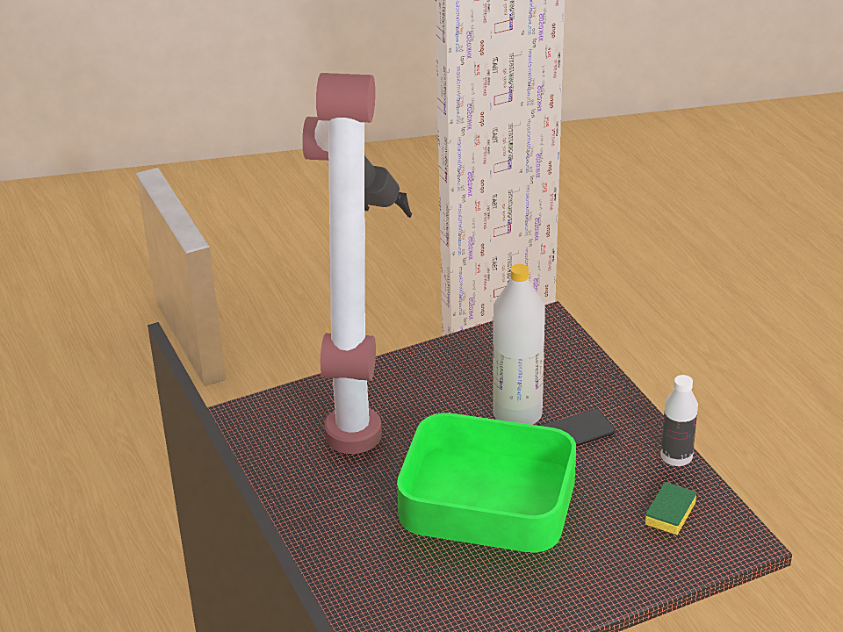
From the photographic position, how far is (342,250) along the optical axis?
262.4cm

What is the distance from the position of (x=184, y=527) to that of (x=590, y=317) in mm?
1798

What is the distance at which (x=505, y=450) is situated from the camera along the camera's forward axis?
9.096 feet

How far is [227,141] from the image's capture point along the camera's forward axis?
5211 mm

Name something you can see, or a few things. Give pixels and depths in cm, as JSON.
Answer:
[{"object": "sponge", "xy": [671, 508], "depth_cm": 263.0}]

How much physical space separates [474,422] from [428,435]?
0.08 m

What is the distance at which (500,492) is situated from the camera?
8.870ft

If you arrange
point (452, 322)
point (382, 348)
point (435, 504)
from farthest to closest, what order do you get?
1. point (382, 348)
2. point (452, 322)
3. point (435, 504)

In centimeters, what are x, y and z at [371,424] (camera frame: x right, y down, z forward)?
(-8.6, 18.9, 280.5)

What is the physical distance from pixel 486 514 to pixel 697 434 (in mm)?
1629

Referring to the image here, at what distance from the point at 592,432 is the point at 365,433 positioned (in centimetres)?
39.6

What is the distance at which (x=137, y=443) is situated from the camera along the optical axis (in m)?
4.11

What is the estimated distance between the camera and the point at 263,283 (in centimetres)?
466.7

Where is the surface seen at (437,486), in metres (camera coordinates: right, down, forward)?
(0.027, 0.289, 2.719)

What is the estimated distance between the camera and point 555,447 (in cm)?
273.8

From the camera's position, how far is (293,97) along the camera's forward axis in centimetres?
515.7

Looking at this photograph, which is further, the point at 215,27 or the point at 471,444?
the point at 215,27

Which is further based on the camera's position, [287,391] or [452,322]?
[452,322]
